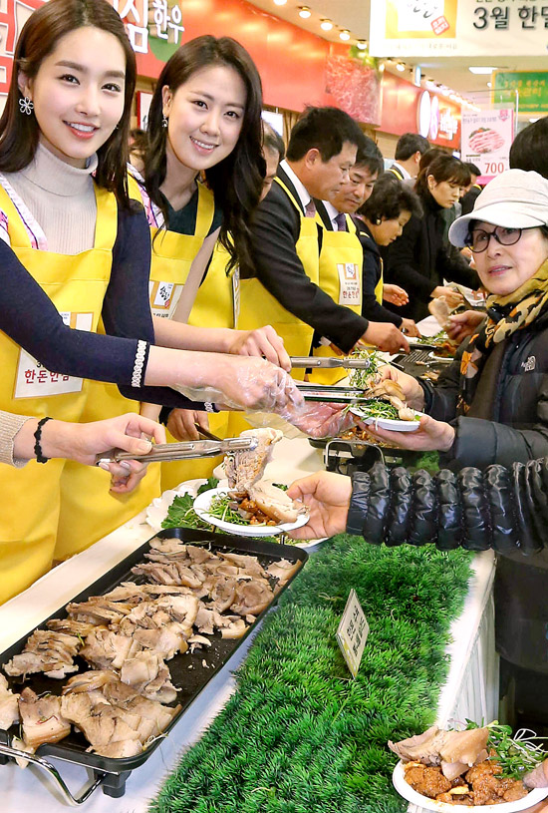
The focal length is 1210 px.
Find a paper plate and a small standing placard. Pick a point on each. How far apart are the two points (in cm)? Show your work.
Paper plate: at (236, 528), depth ≈ 178.8 cm
Small standing placard: at (353, 632), depth ≈ 158.2 cm
Gap in the image plane ≈ 19.6 cm
Depth gap = 178.8 − 158.2 = 20.6 cm
Total distance = √(gap in the image plane² + depth gap²) = √(19.6² + 20.6²) = 28.4 cm
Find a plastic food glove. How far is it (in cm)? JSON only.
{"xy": [247, 385], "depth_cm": 176.9}
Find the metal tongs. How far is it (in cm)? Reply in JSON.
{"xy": [183, 450], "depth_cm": 157.8}
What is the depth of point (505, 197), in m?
2.042
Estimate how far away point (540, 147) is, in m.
2.170
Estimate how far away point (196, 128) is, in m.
2.135
